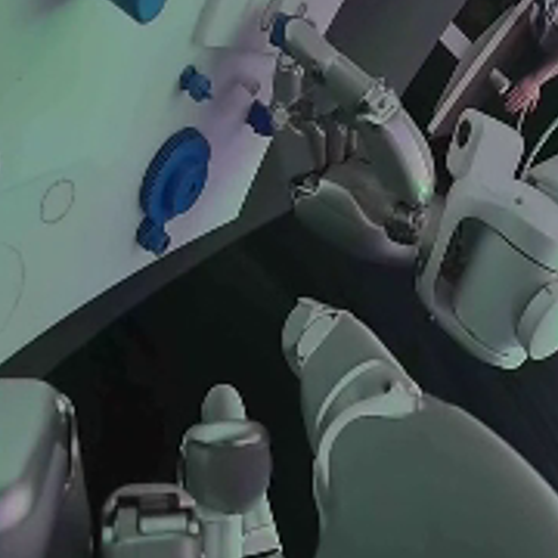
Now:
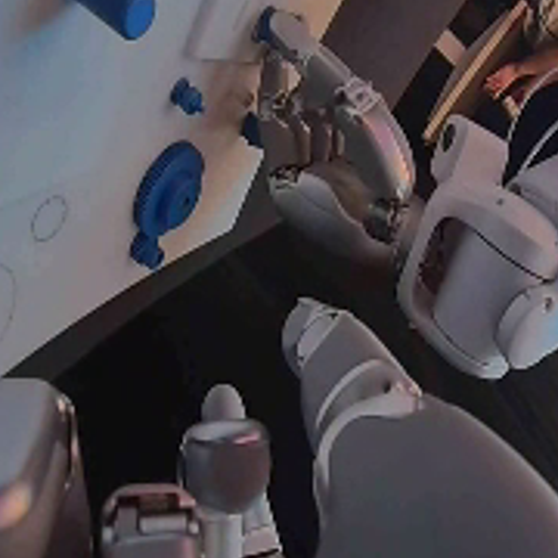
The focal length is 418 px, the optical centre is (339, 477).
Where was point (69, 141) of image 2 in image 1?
[79, 123]
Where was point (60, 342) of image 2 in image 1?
[67, 324]
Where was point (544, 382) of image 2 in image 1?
[548, 379]
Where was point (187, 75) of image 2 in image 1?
[195, 62]
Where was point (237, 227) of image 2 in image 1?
[242, 215]
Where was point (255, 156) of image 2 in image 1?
[261, 143]
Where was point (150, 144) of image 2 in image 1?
[158, 129]
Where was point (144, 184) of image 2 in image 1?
[150, 169]
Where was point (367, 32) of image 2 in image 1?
[373, 24]
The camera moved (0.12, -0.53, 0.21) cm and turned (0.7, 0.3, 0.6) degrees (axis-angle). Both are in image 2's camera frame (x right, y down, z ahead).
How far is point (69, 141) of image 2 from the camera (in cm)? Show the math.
Match in image 1: (79, 123)
Lens distortion: too large to triangulate
Estimated depth: about 15.2 cm
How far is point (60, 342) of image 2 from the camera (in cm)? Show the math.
Match in image 1: (67, 324)
Lens distortion: too large to triangulate
Estimated depth: about 27.0 cm
